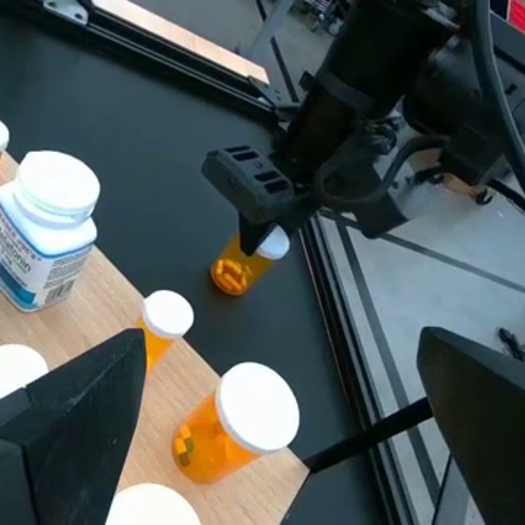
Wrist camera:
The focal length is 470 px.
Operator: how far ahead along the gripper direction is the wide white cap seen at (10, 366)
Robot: Approximately 64 mm.
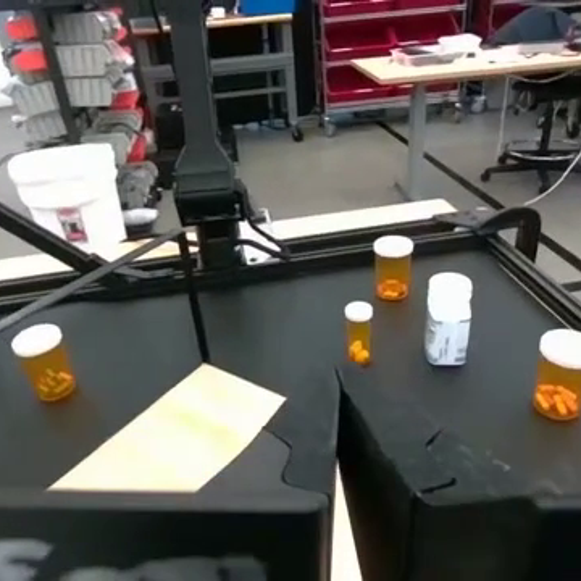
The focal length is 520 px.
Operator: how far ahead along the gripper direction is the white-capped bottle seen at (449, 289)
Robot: Approximately 365 mm.
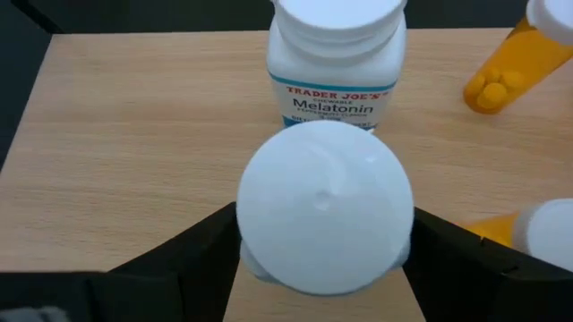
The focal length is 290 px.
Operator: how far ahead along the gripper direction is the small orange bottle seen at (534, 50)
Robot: Approximately 23 mm.
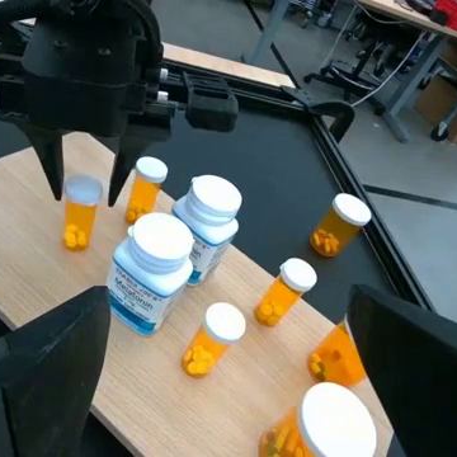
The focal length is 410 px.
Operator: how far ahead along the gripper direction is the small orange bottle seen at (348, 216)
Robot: Approximately 337 mm.
